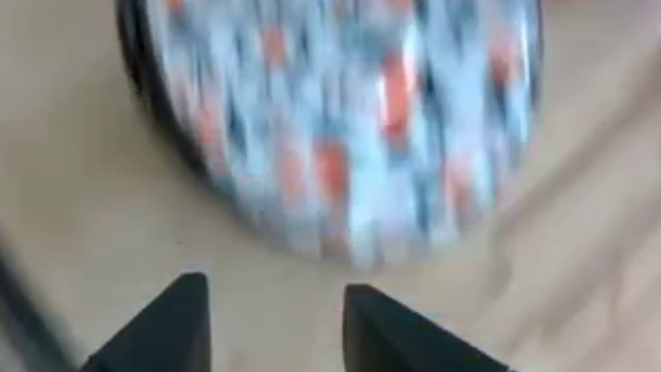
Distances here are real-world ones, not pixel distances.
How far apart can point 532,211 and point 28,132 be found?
407 millimetres

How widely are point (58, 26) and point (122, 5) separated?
0.200 ft

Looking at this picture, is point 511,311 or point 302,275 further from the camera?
point 511,311

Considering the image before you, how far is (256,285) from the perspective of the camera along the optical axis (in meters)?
0.238

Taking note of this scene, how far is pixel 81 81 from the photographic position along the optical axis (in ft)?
0.667

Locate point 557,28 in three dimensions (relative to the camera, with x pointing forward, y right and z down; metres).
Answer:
(0.321, 0.098, -0.069)

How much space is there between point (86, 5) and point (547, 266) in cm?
41.9

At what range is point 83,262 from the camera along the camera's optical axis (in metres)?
0.204

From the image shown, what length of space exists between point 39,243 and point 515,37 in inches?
5.98

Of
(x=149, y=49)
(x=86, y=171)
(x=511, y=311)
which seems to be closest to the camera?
(x=149, y=49)

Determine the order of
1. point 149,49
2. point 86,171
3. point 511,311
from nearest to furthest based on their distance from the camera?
point 149,49 < point 86,171 < point 511,311

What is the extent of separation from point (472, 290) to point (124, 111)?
0.339 meters

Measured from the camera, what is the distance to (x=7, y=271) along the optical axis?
165 mm

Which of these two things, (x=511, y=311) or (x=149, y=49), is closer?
(x=149, y=49)

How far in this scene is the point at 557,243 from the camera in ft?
1.773

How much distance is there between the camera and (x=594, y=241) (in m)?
0.562

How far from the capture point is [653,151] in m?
0.599

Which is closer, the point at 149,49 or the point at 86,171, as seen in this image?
the point at 149,49

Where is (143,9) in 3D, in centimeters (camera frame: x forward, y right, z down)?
(14.6, -4.1, -3.9)

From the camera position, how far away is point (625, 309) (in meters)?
0.581

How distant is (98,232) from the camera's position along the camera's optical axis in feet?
0.677

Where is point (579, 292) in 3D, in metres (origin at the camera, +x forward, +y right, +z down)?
(0.552, 0.184, 0.080)

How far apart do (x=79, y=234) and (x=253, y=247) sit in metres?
0.061
